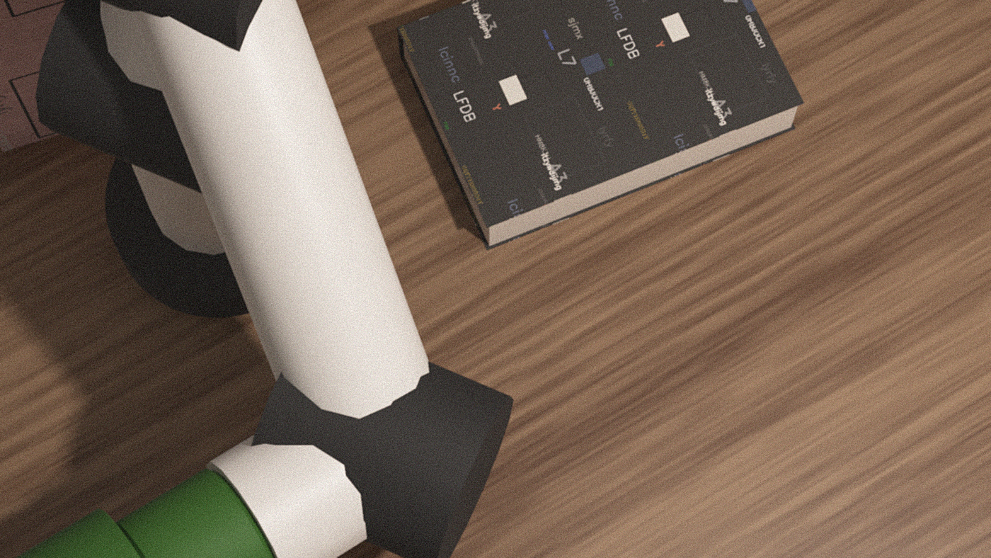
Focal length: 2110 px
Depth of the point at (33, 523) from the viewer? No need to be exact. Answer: Roughly 105 cm
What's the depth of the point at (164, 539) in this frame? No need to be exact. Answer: Roughly 88 cm
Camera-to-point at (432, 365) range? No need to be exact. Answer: Roughly 93 cm
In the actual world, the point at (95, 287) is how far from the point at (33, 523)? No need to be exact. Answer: Roughly 13 cm
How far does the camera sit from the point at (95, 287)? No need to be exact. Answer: Roughly 109 cm
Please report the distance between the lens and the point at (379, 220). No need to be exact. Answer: Roughly 110 cm
